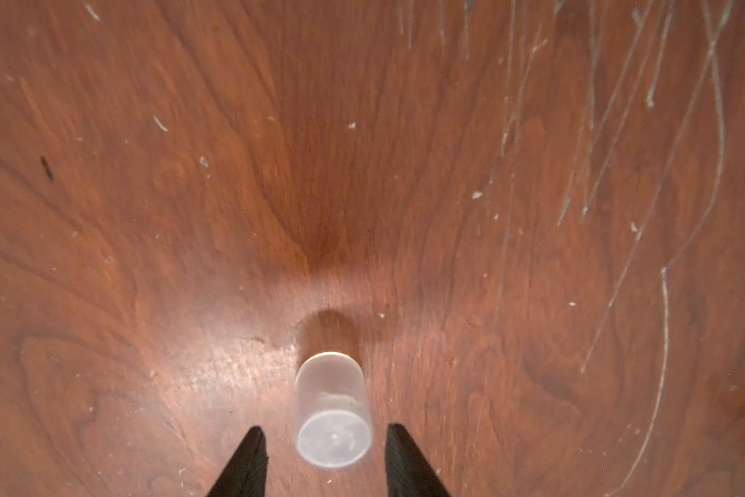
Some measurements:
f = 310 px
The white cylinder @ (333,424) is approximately 2.3 cm in width.
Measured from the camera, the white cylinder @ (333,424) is 9.6 cm away.
